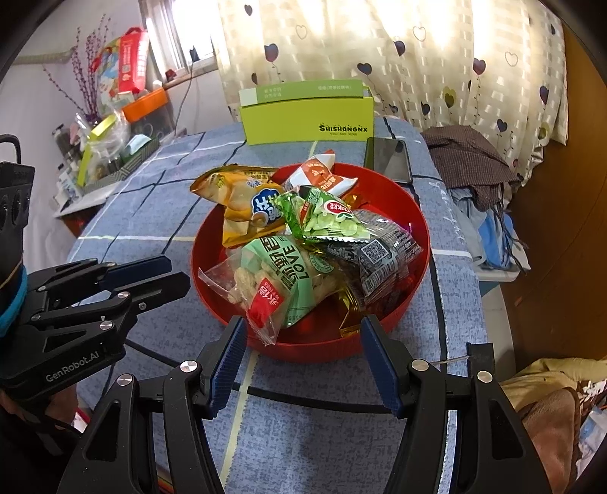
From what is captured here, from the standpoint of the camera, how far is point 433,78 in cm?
47.9

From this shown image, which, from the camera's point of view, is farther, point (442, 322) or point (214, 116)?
point (214, 116)

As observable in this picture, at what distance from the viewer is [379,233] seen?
0.155 metres

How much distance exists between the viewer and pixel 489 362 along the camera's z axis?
0.143 m

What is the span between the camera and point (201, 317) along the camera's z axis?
216 millimetres

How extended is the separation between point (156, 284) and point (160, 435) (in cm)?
15.1

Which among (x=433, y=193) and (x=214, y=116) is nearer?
(x=433, y=193)

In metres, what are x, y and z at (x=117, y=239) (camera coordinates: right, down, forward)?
(-0.342, -0.035, 0.329)

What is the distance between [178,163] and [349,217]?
19.95 inches

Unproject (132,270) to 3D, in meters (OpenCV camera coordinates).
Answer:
(-0.123, 0.009, 0.135)

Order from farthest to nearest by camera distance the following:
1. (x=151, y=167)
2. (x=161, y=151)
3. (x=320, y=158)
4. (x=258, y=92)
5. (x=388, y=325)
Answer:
(x=161, y=151) > (x=151, y=167) > (x=258, y=92) > (x=320, y=158) > (x=388, y=325)

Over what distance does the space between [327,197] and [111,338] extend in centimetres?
15.6

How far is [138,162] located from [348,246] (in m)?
0.796

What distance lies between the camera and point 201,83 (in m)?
0.655

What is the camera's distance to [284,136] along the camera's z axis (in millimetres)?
436

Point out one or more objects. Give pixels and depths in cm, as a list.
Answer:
- green pea packet [326,219]: 15.5 cm
- dark phone [389,158]: 34.6 cm
- red bowl [408,300]: 14.2 cm
- orange-and-white packet [321,175]: 20.9 cm
- yellow packet [237,198]: 20.0 cm

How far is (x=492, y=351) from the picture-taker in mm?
149

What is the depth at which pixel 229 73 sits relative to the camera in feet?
1.851
